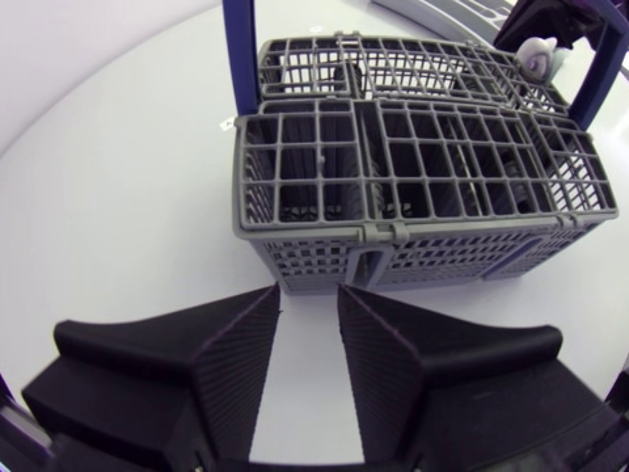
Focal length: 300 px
In terms of distance to the camera, between pixel (381, 328) and pixel (66, 118) the larger belongs to pixel (66, 118).
Pixel (265, 127) sits 160 millimetres from the camera.
Along the camera's viewing axis, pixel (429, 281) is 206 millimetres out.
